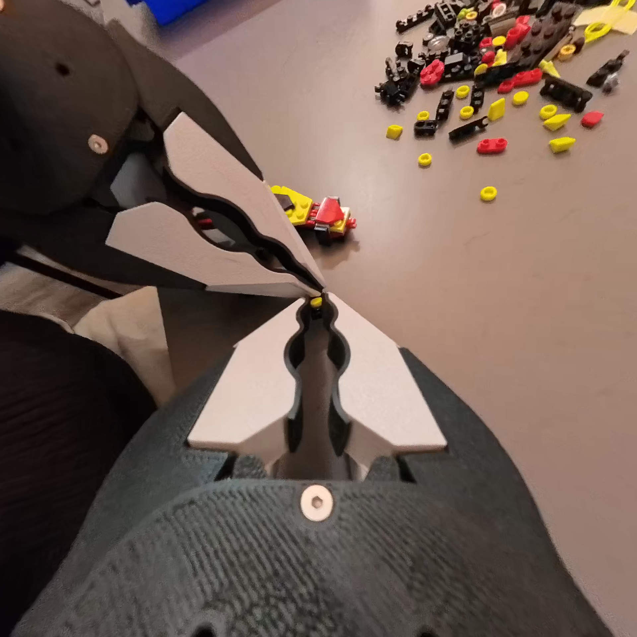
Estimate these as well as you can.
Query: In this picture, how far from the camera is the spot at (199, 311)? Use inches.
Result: 7.4
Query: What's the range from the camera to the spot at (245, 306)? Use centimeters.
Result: 18.0
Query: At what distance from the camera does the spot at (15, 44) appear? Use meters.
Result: 0.085
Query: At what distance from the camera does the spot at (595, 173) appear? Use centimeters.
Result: 14.6
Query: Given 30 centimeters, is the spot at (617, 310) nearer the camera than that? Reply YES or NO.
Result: YES
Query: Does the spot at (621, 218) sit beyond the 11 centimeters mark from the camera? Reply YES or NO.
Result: YES
